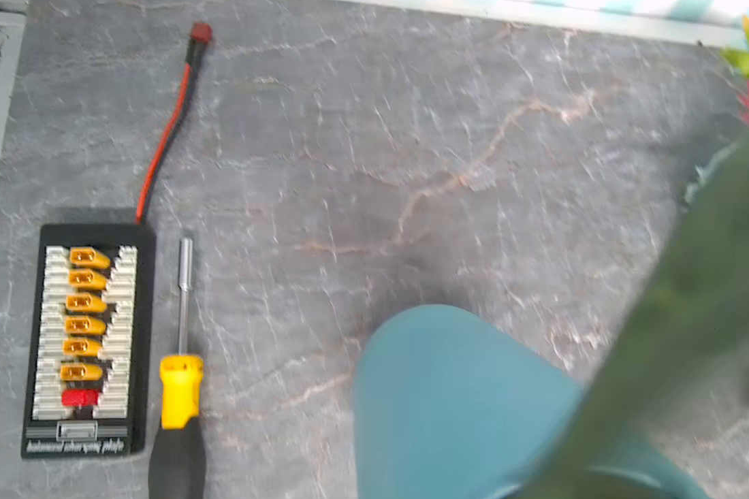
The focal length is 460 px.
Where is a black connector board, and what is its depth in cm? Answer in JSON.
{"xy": [85, 397], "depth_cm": 28.7}
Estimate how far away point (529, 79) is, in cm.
35.9
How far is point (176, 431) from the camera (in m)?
0.28
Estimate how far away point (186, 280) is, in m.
0.31
